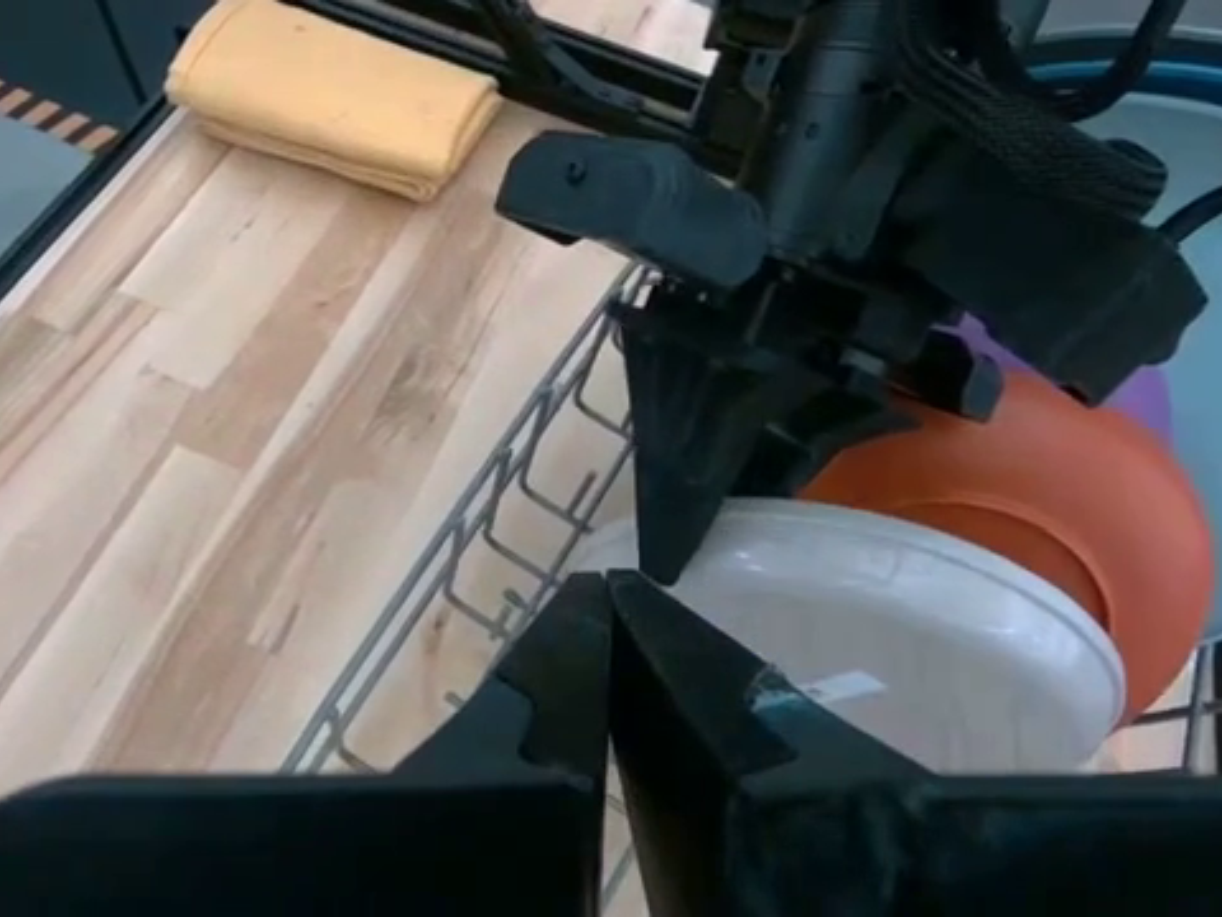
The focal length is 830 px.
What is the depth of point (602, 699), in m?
0.072
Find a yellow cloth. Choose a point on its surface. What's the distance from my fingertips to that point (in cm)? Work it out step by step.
Where the fingertips would meet: pixel (601, 601), depth ~ 10.9 cm
Yellow cloth: pixel (299, 87), depth ~ 52.9 cm
Ahead = object depth - fingertip depth = 52.9 - 10.9 = 42.0 cm
Right of the fingertips ~ -15.4 cm
Down from the fingertips ~ -25.8 cm
Total distance = sqrt(ahead**2 + right**2 + down**2) = sqrt(42.0**2 + (-15.4)**2 + (-25.8)**2) = 51.6 cm
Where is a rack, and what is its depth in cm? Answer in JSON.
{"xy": [446, 597], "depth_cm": 42.0}
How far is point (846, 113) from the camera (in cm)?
18.8
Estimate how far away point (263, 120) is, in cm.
52.2
